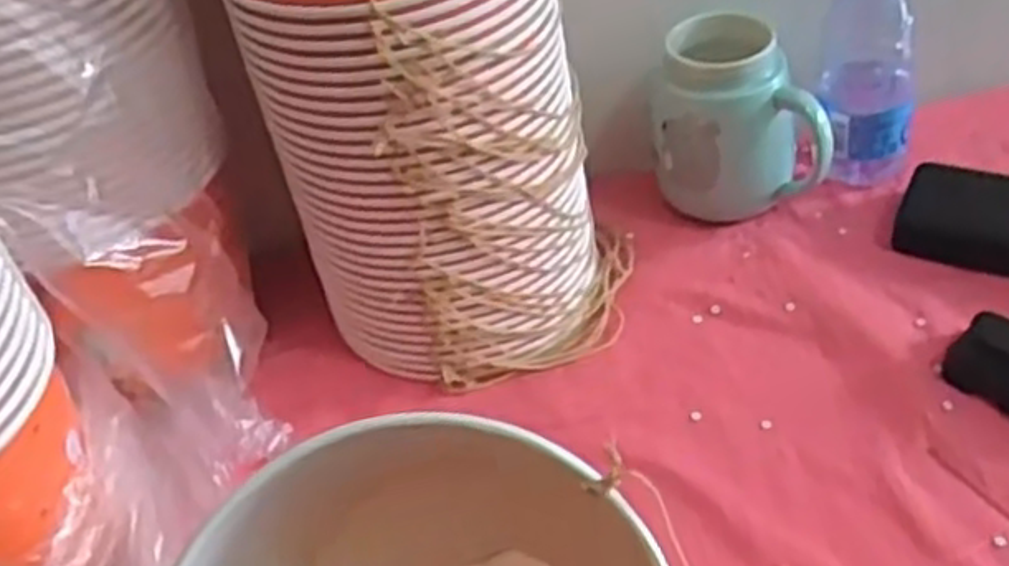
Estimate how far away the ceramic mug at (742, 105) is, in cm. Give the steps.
Edges: (736, 13), (736, 222)
True span ≈ 13.2 cm
Apparent span = 222 - 13 = 209 px
Focal length ≈ 1070 px
Distance = focal length · true span / apparent span = 1070 · 13.2 / 209 = 67.6 cm
